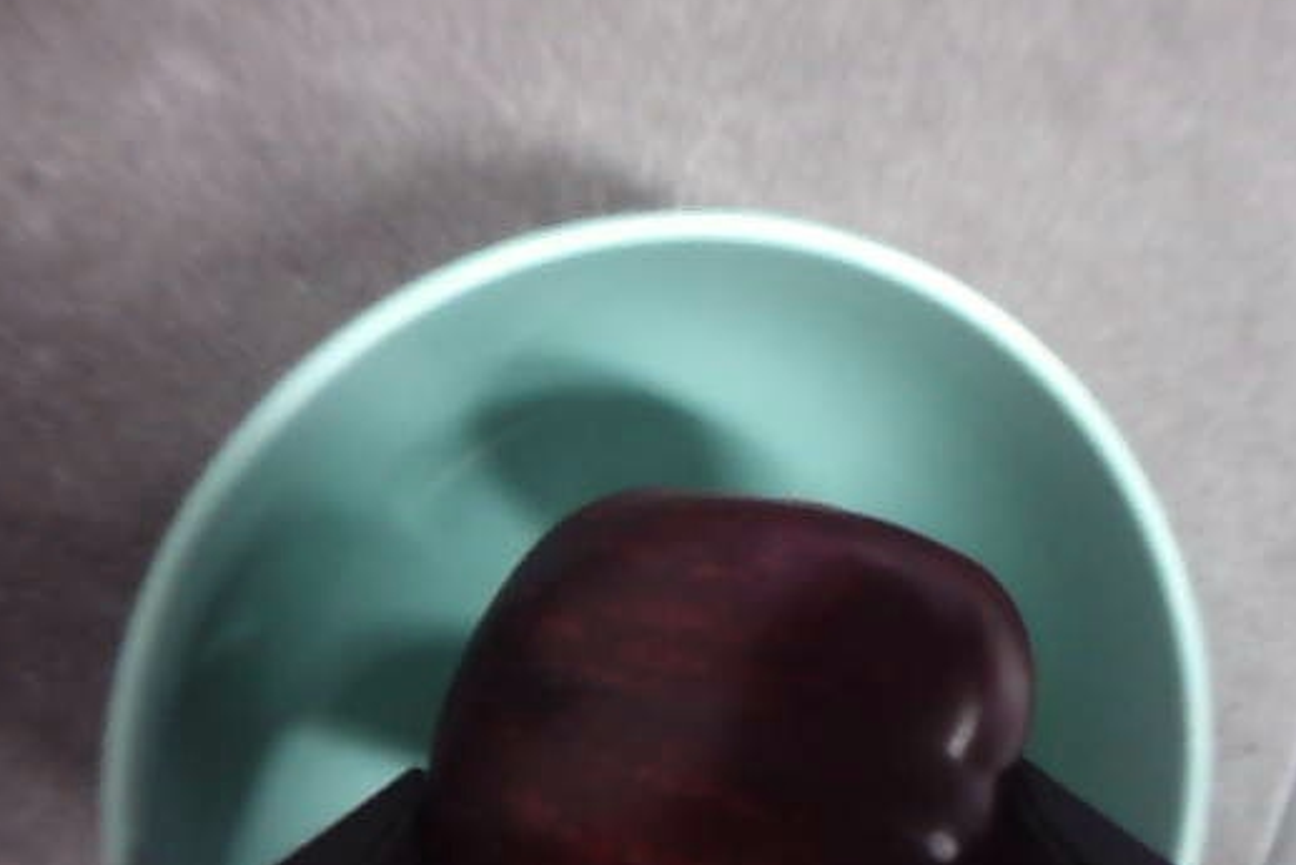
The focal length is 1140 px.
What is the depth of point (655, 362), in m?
0.16
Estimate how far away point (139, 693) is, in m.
0.11
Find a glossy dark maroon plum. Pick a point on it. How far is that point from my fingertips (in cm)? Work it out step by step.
Where the fingertips would meet: pixel (729, 796), depth ≈ 12.3 cm
Glossy dark maroon plum: pixel (733, 728), depth ≈ 10.3 cm
Forward = object depth − fingertip depth = 10.3 − 12.3 = -2.0 cm
Right of the fingertips ≈ 0.0 cm
Down from the fingertips ≈ -1.1 cm
Straight-line distance = √(forward² + right² + down²) = √((-2.0)² + 0.0² + (-1.1)²) = 2.3 cm
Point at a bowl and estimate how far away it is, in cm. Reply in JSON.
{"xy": [720, 352], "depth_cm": 15.7}
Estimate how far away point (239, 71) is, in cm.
16.6
